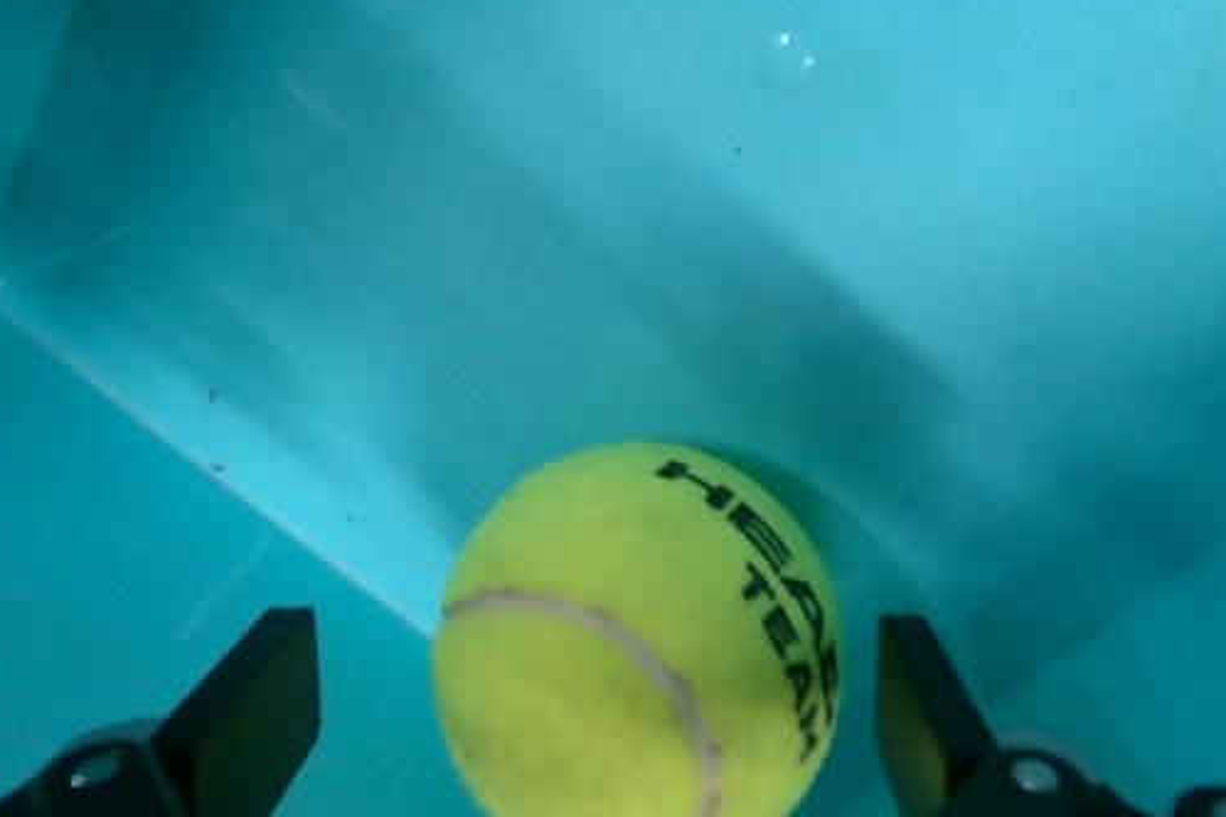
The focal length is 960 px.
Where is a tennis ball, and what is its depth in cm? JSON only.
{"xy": [638, 648], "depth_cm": 12.7}
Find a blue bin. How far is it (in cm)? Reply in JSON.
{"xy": [899, 102], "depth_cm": 14.0}
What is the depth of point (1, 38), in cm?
16.1
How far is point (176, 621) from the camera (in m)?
0.18
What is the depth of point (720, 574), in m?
0.13
